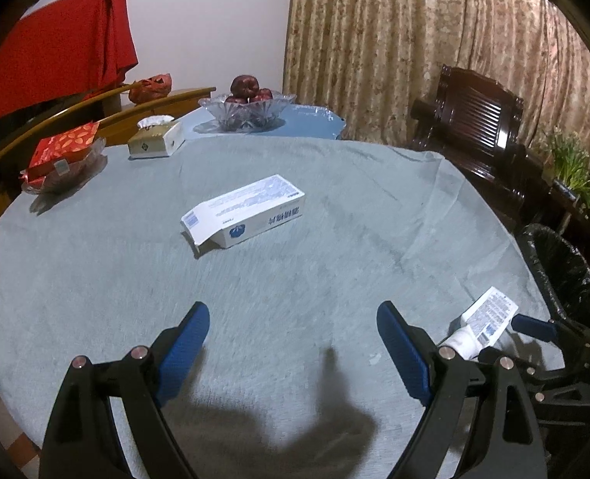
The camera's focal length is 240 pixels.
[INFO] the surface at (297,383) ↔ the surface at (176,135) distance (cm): 51.9
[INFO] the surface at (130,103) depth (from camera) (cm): 107.1
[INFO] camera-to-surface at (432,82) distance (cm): 136.0
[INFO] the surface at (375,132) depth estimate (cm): 197.5
